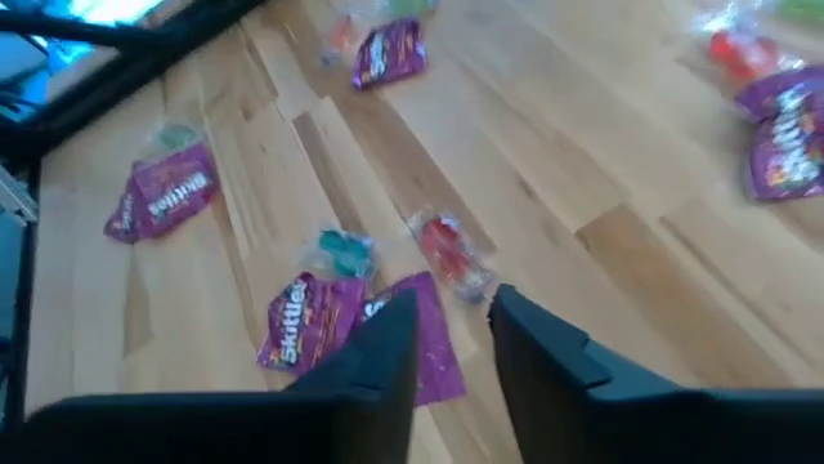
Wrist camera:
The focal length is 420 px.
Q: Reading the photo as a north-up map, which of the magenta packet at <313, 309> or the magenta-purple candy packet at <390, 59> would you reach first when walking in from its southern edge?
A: The magenta packet.
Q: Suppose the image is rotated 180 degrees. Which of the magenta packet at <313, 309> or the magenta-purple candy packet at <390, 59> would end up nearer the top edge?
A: The magenta packet.
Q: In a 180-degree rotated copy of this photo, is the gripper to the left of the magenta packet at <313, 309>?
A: Yes.
